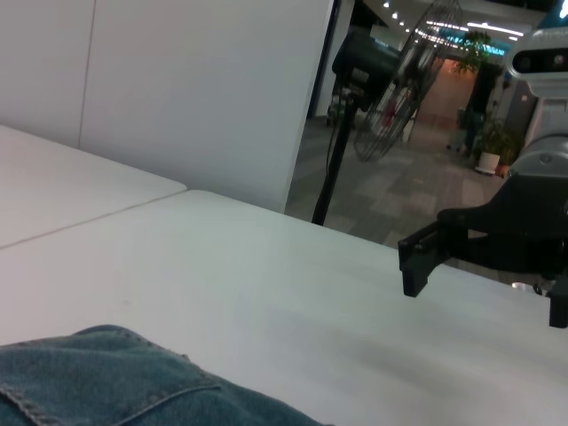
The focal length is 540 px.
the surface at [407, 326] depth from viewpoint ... 53 centimeters
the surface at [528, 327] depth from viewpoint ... 59 centimeters
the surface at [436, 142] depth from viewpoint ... 515 centimeters
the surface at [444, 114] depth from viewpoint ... 507 centimeters
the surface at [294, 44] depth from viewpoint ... 83 centimeters
